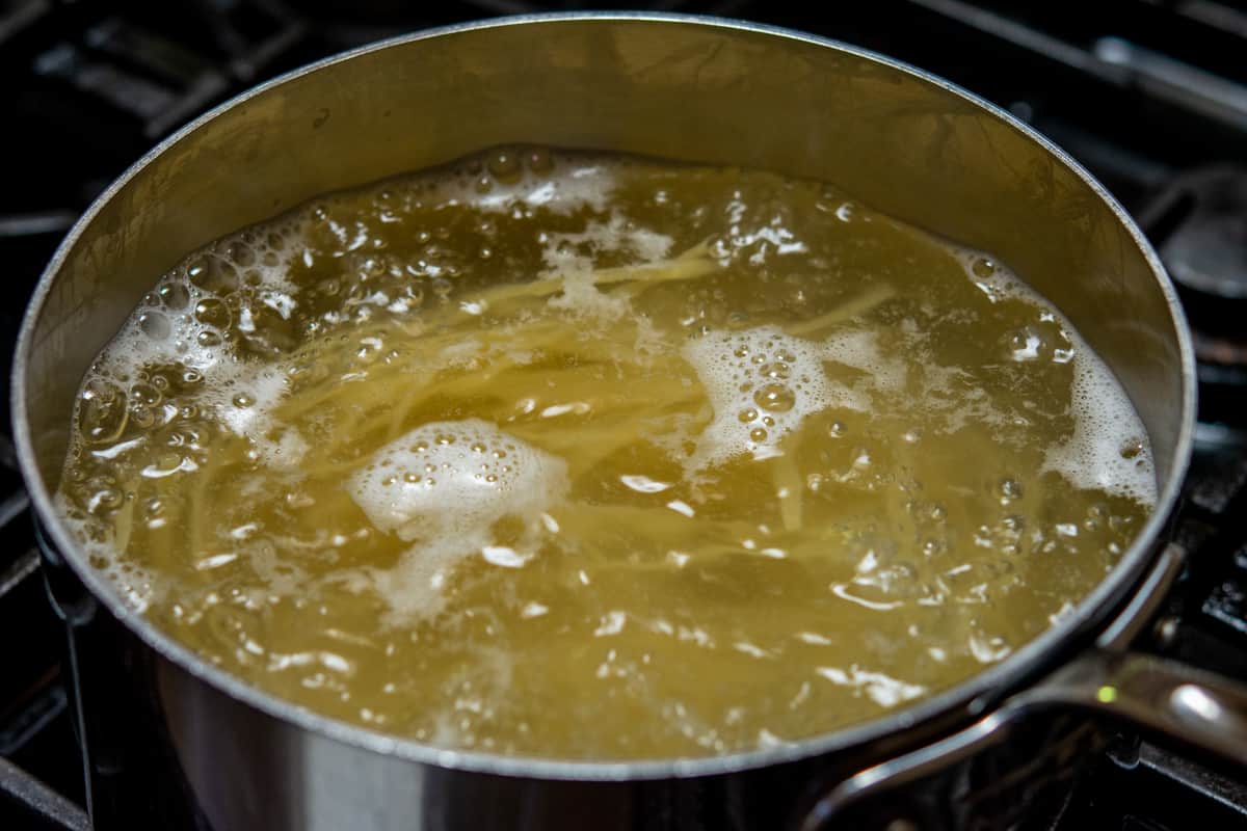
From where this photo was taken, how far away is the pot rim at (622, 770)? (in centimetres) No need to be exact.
35 centimetres
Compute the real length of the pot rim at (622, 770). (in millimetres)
200 millimetres
